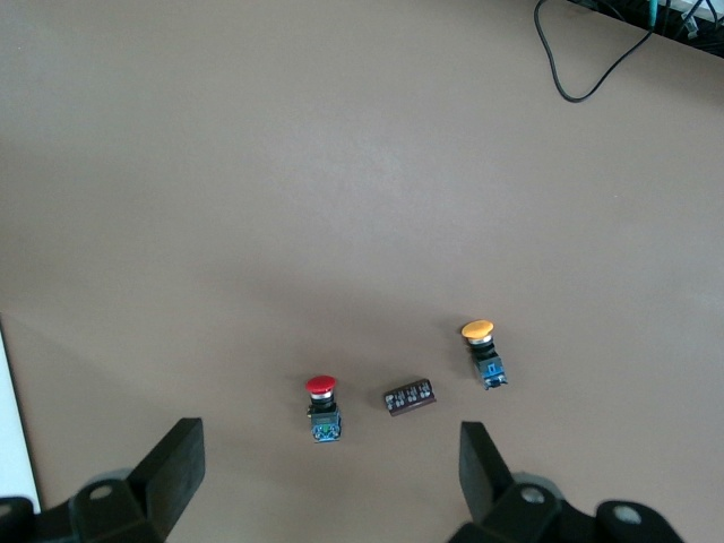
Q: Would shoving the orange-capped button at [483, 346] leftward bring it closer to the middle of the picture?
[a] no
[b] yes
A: [b]
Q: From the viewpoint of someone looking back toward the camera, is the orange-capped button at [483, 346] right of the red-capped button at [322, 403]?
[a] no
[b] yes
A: [a]
